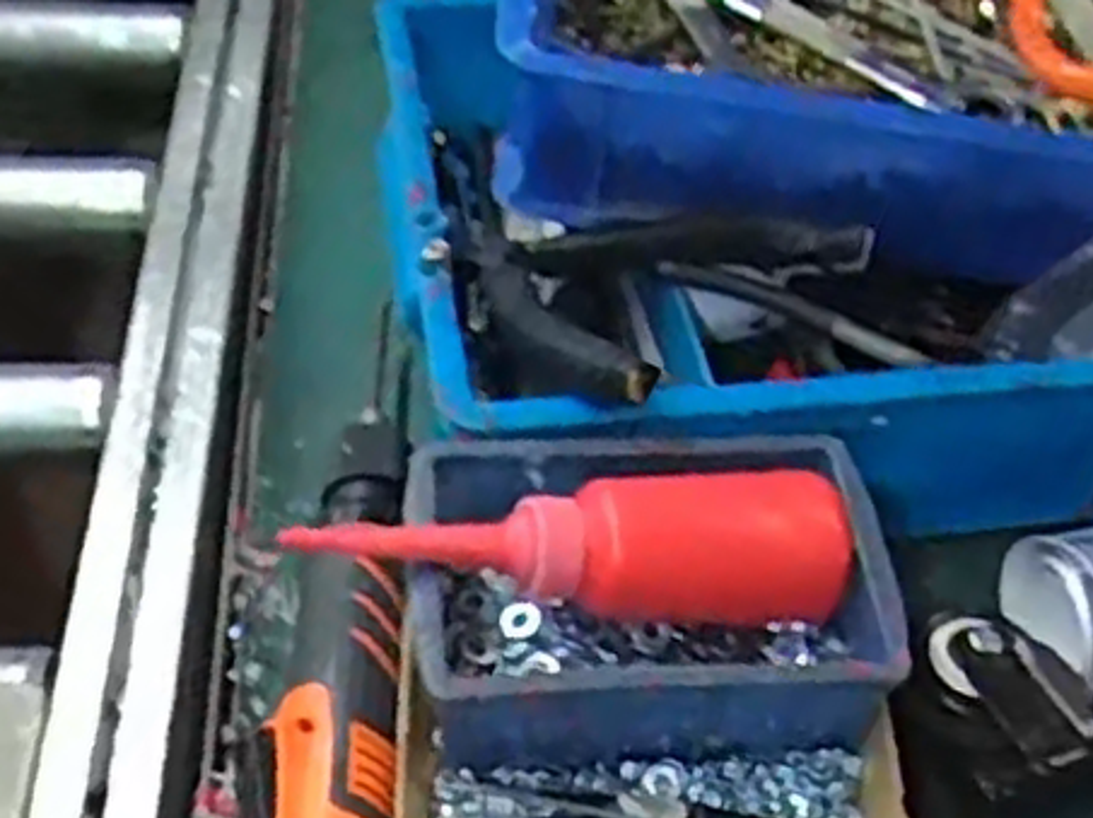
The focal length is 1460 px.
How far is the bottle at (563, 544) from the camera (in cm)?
43.8
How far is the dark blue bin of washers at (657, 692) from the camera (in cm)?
45.2
